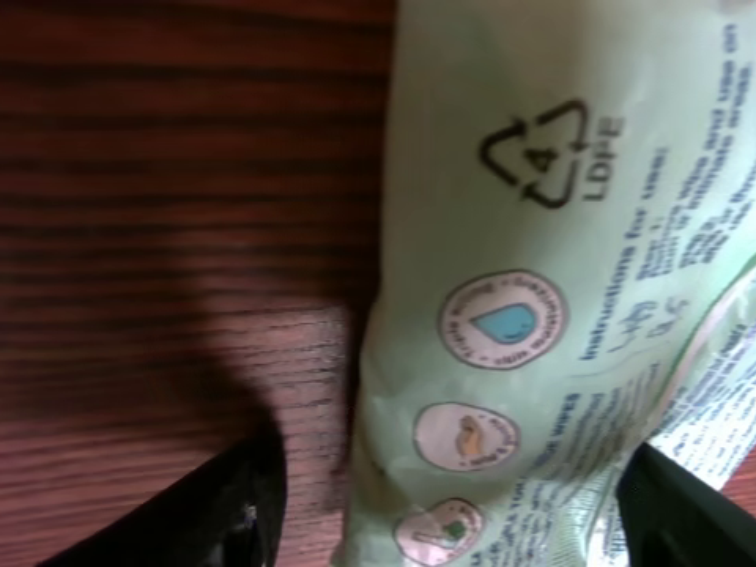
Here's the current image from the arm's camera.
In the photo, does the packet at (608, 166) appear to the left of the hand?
no

